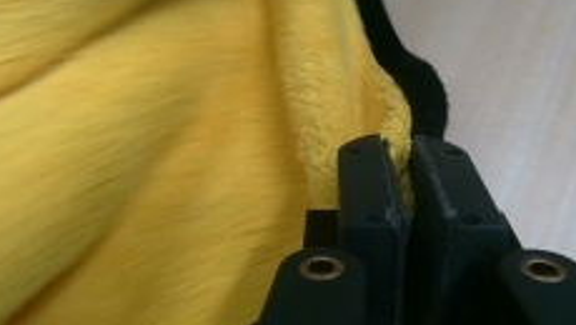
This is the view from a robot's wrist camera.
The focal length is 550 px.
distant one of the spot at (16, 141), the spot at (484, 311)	spot at (16, 141)
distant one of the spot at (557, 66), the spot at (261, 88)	spot at (557, 66)
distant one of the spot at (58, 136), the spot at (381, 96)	spot at (381, 96)
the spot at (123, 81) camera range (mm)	110
